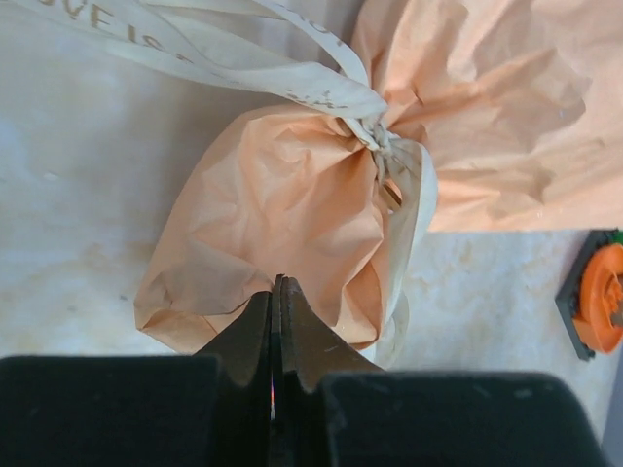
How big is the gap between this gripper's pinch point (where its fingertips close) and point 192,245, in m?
0.034

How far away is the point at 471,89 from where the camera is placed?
205 millimetres

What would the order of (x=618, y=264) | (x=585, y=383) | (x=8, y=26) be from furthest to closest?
(x=585, y=383)
(x=618, y=264)
(x=8, y=26)

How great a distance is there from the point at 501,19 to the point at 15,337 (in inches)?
9.72

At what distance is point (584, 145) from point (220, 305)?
183 mm

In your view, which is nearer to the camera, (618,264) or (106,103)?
(106,103)

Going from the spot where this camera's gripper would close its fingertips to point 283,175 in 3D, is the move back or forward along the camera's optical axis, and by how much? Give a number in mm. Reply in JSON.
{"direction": "forward", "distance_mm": 20}

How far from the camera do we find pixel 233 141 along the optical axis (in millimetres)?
153

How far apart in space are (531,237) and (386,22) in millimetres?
280

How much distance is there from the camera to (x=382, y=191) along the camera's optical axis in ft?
0.589

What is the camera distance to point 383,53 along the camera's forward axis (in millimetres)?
203

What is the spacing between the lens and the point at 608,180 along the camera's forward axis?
0.224m

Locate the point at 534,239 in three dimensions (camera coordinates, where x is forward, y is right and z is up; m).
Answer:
(0.409, 0.208, -0.006)

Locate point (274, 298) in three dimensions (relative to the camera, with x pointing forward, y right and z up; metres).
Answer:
(0.125, -0.011, -0.019)

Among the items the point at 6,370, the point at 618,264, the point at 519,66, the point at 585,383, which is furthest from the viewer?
the point at 585,383

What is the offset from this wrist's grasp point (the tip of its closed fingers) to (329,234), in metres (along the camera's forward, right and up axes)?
(0.021, 0.018, 0.019)

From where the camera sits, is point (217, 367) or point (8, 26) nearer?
point (217, 367)

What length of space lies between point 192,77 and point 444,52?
4.56 inches

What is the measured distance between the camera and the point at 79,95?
0.513ft

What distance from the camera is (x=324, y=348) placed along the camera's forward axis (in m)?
0.086

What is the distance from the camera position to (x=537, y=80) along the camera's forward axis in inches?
7.71

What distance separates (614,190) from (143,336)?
0.249 m

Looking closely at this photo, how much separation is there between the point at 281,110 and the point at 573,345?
1.646 ft

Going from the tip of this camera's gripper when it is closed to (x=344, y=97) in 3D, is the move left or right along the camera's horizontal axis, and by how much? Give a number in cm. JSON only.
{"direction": "right", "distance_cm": 2.3}

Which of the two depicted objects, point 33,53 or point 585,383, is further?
point 585,383

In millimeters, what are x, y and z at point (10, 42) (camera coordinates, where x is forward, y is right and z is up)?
(140, -107, 68)

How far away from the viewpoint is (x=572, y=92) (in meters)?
0.195
